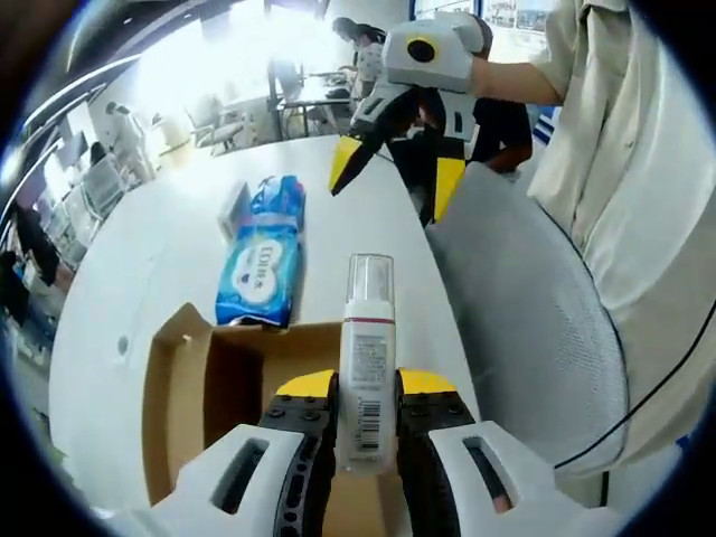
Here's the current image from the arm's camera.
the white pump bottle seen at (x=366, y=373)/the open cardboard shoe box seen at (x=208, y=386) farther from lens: the open cardboard shoe box
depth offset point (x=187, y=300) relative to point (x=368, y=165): -24 cm
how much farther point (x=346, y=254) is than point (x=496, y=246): 8 cm
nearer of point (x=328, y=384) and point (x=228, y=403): point (x=328, y=384)
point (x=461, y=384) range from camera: 25 cm
